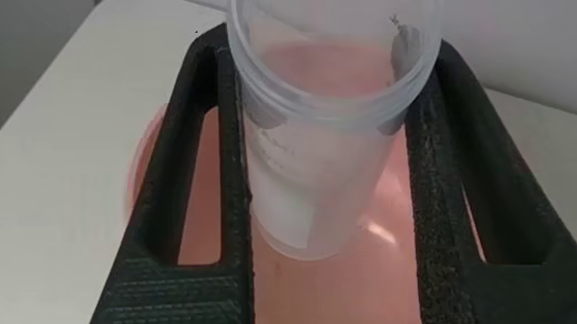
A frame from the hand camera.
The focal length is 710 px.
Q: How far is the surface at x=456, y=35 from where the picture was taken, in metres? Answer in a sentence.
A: The surface at x=456, y=35 is at a depth of 0.369 metres.
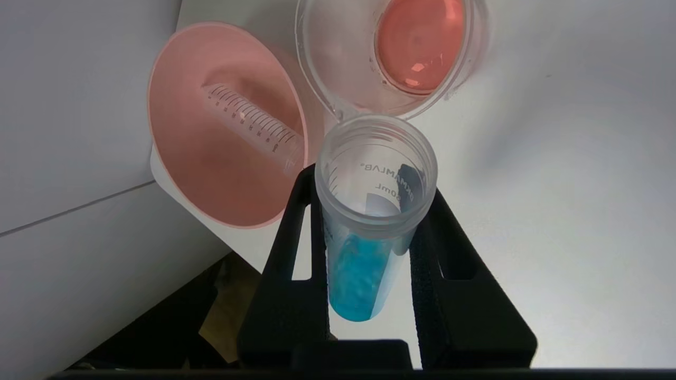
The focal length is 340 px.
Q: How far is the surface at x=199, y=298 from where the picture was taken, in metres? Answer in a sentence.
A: The surface at x=199, y=298 is at a depth of 1.121 metres.
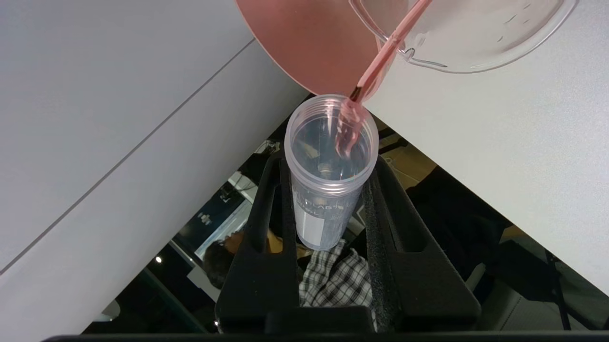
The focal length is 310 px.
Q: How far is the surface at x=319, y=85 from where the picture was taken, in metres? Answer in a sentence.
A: The surface at x=319, y=85 is at a depth of 0.284 metres.
